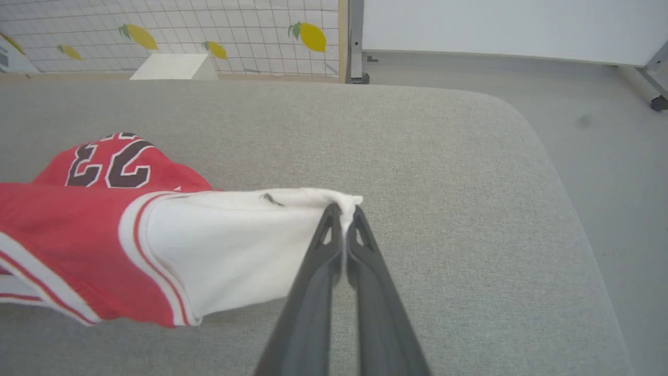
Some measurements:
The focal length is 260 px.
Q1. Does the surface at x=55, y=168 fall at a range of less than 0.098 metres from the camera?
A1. no

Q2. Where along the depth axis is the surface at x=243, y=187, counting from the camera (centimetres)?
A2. approximately 28.9 centimetres

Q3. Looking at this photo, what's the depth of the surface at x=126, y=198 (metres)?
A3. approximately 0.132 metres

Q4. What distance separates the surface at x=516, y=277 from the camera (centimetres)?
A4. approximately 25.1 centimetres

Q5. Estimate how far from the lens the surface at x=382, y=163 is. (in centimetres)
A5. approximately 31.5 centimetres

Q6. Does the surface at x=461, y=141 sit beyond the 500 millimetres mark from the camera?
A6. no

